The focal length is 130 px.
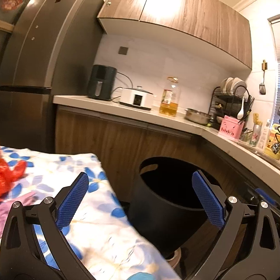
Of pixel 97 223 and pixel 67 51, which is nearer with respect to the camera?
pixel 97 223

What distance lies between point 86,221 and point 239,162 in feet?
1.674

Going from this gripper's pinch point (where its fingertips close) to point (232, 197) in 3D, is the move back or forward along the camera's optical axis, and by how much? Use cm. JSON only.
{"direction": "back", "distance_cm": 6.6}

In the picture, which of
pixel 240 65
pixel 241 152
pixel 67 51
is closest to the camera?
pixel 241 152

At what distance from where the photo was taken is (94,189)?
29.6 centimetres

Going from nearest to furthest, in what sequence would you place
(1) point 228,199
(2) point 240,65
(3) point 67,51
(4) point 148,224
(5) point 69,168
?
1. (1) point 228,199
2. (4) point 148,224
3. (5) point 69,168
4. (3) point 67,51
5. (2) point 240,65

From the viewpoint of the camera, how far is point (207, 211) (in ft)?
0.251

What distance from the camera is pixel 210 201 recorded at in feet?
0.248

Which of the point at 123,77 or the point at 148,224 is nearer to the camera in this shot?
the point at 148,224

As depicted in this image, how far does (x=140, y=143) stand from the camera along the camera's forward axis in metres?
0.802

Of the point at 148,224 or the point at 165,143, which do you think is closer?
the point at 148,224

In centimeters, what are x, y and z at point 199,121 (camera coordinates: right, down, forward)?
(52.7, -16.7, 107.1)

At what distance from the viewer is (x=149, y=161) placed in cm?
36.0

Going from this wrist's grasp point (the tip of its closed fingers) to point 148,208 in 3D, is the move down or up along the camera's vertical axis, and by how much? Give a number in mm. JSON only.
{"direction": "down", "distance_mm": 98}

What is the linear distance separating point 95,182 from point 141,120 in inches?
19.64

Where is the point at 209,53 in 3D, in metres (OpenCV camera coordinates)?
(0.683, -0.845, 0.943)

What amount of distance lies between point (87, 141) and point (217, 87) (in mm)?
1399

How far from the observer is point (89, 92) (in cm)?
96.9

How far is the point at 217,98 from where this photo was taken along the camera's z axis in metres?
1.215

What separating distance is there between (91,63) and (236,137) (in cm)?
137.5

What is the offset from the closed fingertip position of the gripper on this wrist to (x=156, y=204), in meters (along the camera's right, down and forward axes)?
(0.029, 0.082, 0.081)

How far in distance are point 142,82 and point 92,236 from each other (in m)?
1.266

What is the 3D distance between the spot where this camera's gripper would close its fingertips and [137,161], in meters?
0.710

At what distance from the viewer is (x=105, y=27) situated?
871 mm

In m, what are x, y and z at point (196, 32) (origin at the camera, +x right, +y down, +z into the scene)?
(0.468, -0.882, 0.738)

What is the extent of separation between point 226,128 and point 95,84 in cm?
100.7

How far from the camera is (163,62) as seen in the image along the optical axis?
1.144 metres
